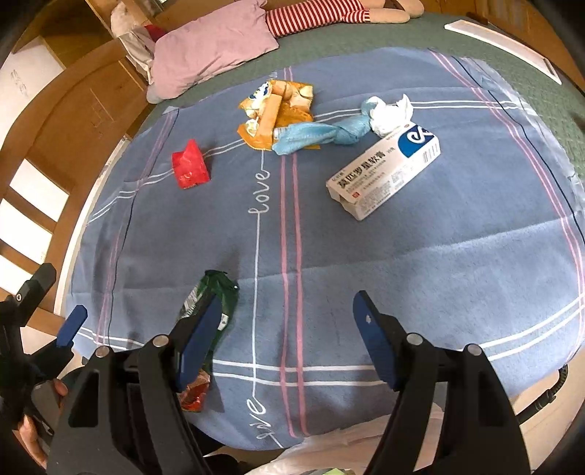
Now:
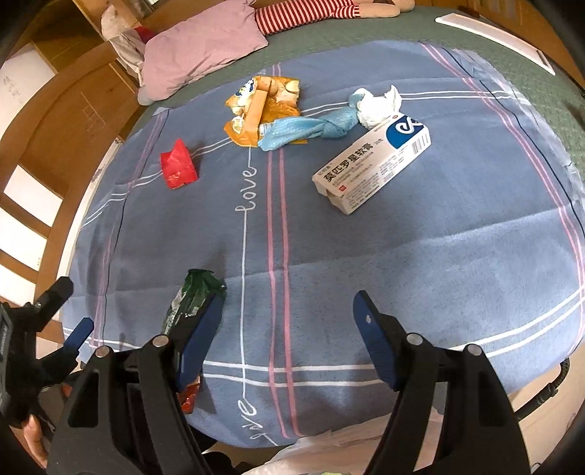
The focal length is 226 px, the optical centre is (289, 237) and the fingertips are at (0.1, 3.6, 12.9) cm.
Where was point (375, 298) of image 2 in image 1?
[383, 302]
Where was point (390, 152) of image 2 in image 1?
[401, 160]
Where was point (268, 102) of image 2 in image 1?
[282, 106]
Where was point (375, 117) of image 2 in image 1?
[387, 126]
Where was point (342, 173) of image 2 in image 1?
[356, 180]
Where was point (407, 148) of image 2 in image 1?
[418, 158]
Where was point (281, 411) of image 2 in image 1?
[290, 410]
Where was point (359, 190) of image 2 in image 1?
[371, 197]
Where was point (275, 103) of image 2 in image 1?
[289, 108]
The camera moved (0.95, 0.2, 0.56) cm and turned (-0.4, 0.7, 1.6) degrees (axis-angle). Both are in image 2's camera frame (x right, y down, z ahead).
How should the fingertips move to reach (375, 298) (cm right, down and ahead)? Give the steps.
Same point in image 1: (383, 302)
Lens distortion: small
With the camera's turn undone = (383, 302) rotated by (0.4, -0.7, -1.6) degrees = (381, 297)
Shift in x = 381 − 375 = 6 px, too small to triangulate
Depth ≈ 15.7 cm
Right of the camera ≈ 6.5 cm
Down from the camera ≈ 4.6 cm
From the fingertips = (right, down, depth) − fingertips = (6.5, 4.6, 15.7) − (0.1, 3.6, 12.9) = (6.4, 1.0, 2.8) cm
If I closed now, would that point be between the fingertips? no
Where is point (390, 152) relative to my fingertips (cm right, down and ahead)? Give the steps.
Same point in image 1: (401, 160)
Lens distortion: too large to triangulate
Depth ≈ 18.2 cm
Right of the camera ≈ 9.3 cm
Down from the camera ≈ -7.8 cm
From the fingertips = (right, down, depth) − fingertips = (9.3, -7.8, 18.2) − (0.1, 3.6, 12.9) = (9.2, -11.4, 5.3) cm
If I closed now, would that point be between the fingertips? no
